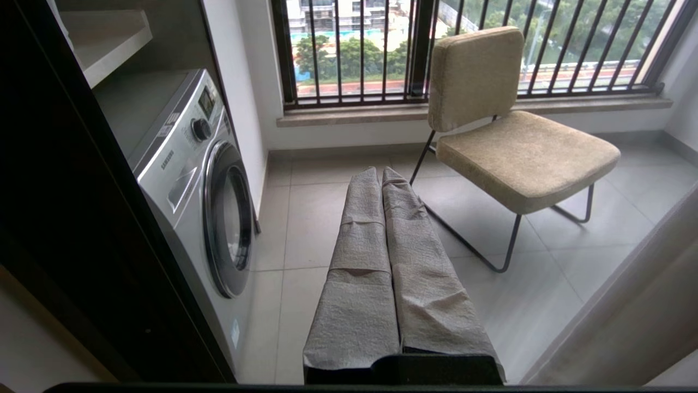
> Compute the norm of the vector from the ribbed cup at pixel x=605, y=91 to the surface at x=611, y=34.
I can't tell, because I don't see any ribbed cup.
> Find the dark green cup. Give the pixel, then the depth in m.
I can't spot any dark green cup.
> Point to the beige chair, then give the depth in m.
x=507, y=142, 1.55 m
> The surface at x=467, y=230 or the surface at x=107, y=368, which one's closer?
The surface at x=107, y=368 is the nearer one.
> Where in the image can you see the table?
I can't find the table in this picture.
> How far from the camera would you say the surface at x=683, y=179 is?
It's roughly 1.90 m from the lens.
